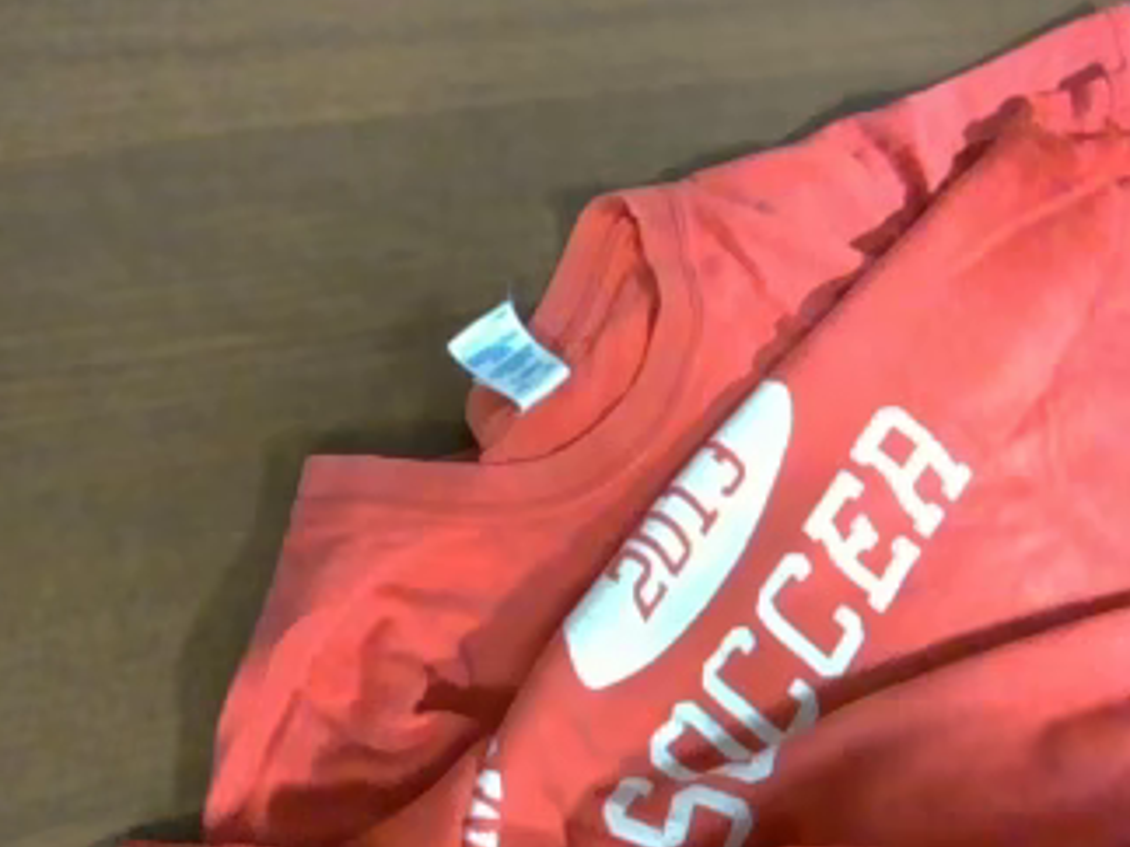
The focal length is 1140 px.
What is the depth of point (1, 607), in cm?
37.9
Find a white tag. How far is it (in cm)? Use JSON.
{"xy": [498, 351], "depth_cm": 42.1}
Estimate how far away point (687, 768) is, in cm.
41.4
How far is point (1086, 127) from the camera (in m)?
0.522
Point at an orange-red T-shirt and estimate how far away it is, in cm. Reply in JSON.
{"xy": [925, 596], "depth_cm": 45.5}
